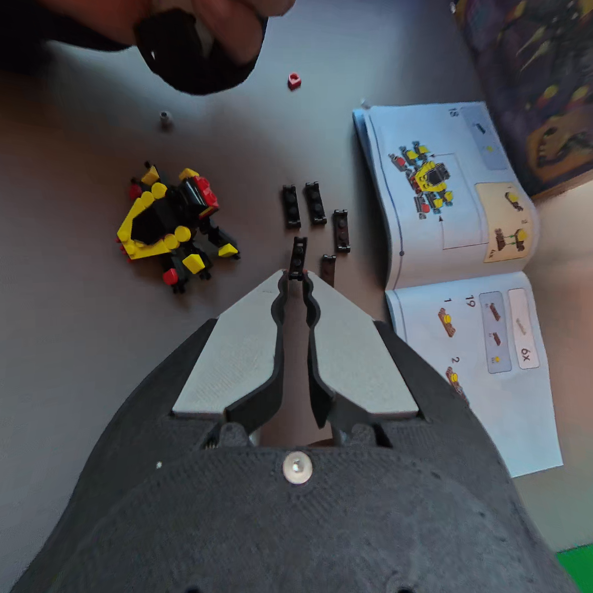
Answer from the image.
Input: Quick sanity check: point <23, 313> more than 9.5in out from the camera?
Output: No
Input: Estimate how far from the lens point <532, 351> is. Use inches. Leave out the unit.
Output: 6.7
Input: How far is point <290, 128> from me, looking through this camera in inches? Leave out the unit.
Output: 6.6
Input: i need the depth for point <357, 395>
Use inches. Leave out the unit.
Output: 2.7
